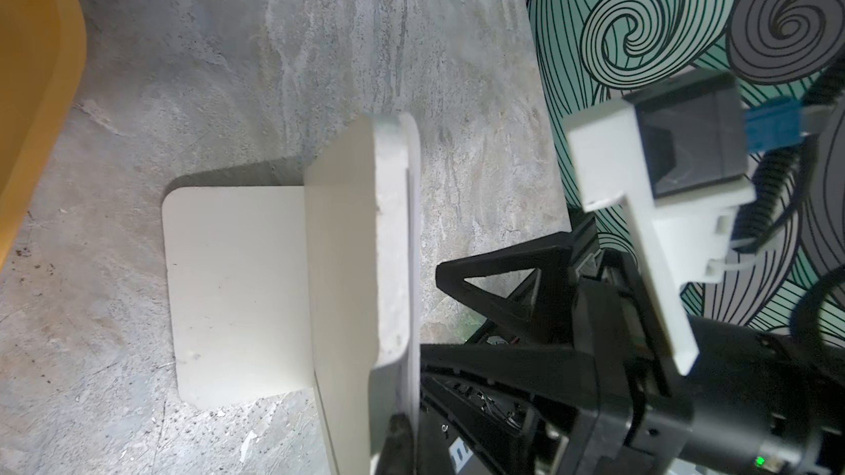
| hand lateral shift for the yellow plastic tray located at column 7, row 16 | left: 8.5 in |
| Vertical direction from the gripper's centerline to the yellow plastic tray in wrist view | up |
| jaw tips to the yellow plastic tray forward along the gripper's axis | 5.9 in |
